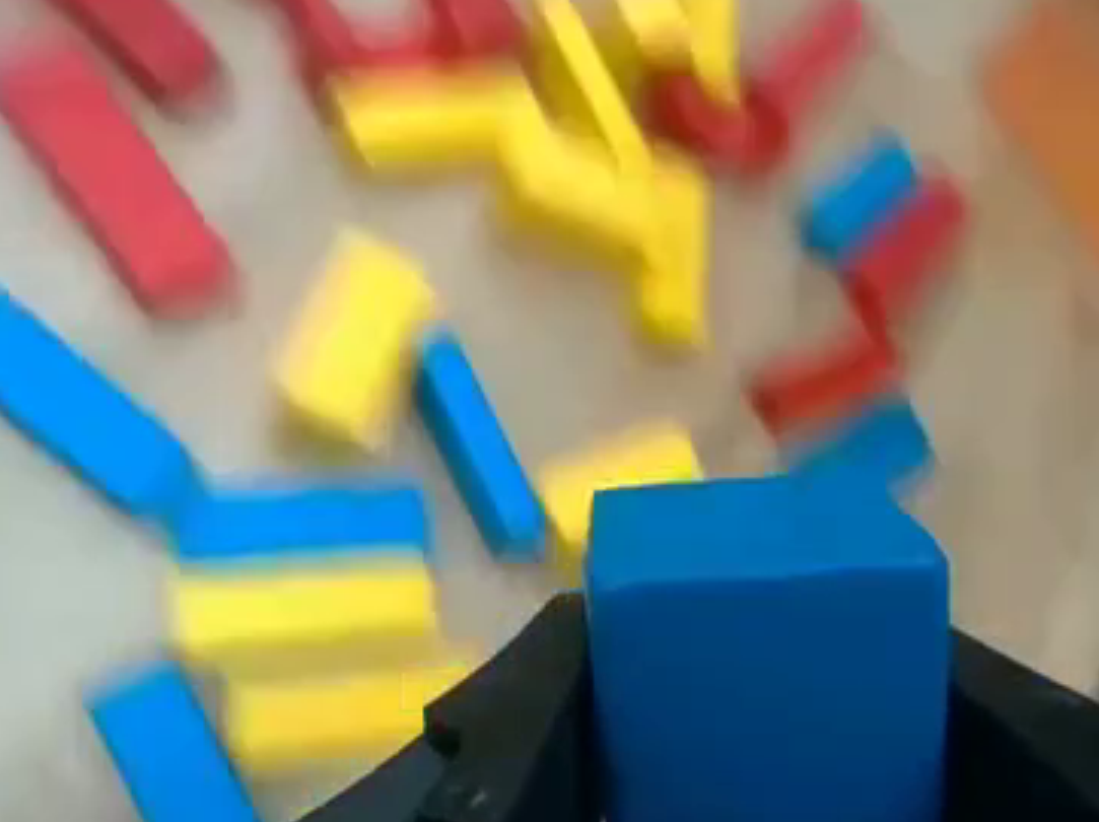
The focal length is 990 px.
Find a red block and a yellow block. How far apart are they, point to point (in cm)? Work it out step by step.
Red block: at (65, 114), depth ≈ 30.2 cm
Yellow block: at (369, 305), depth ≈ 31.7 cm
Difference in the image plane ≈ 10.7 cm
Depth difference = 31.7 - 30.2 = 1.5 cm
Straight-line distance = sqrt(difference in the image plane^2 + depth difference^2) = sqrt(10.7^2 + 1.5^2) = 10.8 cm
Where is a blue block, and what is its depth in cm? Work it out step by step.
Position in the image: (768, 579)
Edge pixels: (604, 751), (942, 751)
Size in the image = 942 - 604 = 338 px
Physical size ≈ 2.9 cm
Depth = focal length * physical size / size in the image = 990 * 2.9 / 338 = 8.5 cm
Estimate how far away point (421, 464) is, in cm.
34.1
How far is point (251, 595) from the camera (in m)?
0.294
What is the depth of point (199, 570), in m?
0.289
